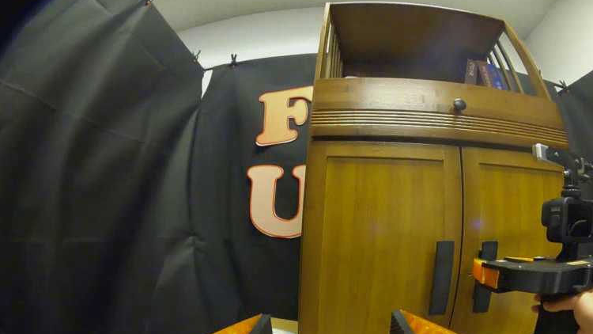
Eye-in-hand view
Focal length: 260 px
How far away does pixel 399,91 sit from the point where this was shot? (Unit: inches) ~18.9 inches
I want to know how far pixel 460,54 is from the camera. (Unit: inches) ~28.6 inches
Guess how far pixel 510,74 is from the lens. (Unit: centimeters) ~53.6 centimeters
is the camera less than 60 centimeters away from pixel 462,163 yes
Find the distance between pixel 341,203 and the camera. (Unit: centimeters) ~44.5 centimeters
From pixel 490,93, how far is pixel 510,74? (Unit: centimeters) ~31.1 centimeters
